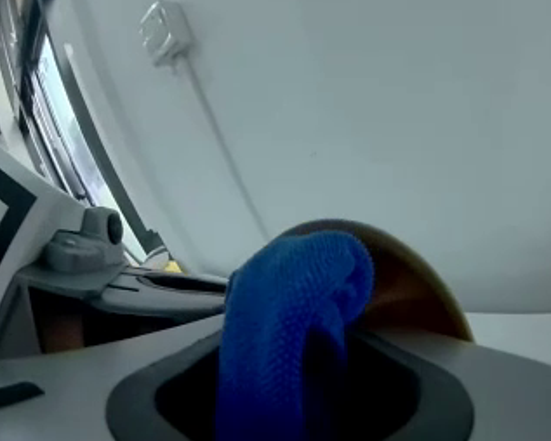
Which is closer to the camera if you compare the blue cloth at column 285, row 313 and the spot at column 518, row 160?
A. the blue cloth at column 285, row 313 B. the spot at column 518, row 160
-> A.
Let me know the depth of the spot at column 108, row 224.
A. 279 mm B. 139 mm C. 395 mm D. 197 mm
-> B.
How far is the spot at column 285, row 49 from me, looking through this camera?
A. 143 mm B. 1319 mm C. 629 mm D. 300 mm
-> D.
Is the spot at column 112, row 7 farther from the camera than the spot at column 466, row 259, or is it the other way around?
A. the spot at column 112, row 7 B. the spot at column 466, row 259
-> A.
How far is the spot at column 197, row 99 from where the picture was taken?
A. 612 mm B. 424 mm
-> B.
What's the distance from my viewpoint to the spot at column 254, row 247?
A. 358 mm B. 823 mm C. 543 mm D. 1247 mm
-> C.
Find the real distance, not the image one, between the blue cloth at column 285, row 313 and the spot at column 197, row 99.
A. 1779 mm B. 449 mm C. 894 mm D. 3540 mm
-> B.
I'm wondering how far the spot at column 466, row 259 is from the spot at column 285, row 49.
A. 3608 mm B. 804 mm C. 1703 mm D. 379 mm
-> D.
